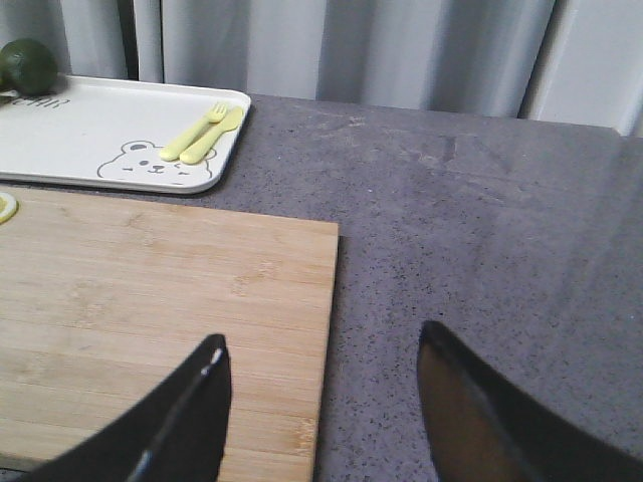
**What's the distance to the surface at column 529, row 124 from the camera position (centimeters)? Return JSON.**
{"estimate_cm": 70.0}

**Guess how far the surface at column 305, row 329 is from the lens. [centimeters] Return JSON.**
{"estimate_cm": 33.3}

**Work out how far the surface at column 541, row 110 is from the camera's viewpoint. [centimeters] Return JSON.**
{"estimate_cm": 70.0}

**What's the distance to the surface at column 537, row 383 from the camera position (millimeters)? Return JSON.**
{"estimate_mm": 331}

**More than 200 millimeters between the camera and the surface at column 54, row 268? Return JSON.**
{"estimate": true}

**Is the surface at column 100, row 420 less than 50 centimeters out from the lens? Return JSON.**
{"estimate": true}

